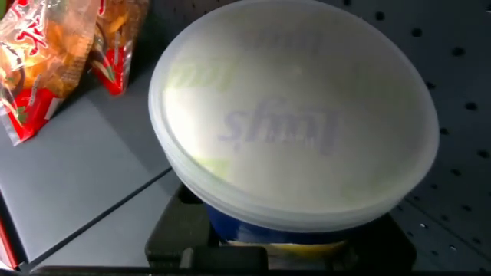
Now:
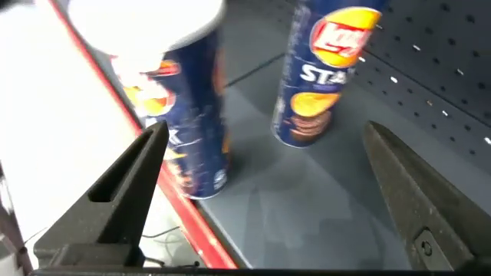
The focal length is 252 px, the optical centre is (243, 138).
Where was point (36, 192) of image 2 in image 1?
out of view
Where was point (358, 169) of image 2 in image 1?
out of view
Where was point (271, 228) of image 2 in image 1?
out of view
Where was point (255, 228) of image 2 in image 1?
out of view
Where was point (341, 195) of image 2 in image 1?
out of view
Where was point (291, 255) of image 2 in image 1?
out of view
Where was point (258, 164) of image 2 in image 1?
out of view
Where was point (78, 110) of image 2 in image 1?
hidden
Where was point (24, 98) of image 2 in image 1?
out of view
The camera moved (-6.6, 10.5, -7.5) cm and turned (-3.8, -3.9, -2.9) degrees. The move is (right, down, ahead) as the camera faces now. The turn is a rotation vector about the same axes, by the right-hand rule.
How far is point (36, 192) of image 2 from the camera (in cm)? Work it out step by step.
In image 1: out of view, so can't triangulate
Depth ≈ 131.1 cm
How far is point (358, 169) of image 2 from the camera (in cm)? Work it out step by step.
In image 1: out of view, so can't triangulate
Depth ≈ 30.4 cm
